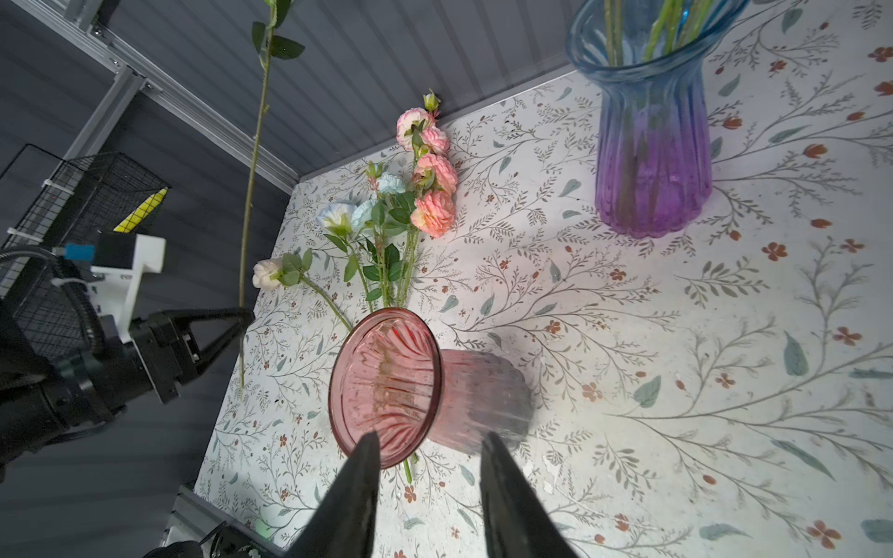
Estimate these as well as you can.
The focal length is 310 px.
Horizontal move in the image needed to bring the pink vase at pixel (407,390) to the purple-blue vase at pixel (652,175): right.
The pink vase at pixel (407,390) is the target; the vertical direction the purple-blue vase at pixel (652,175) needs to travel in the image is down.
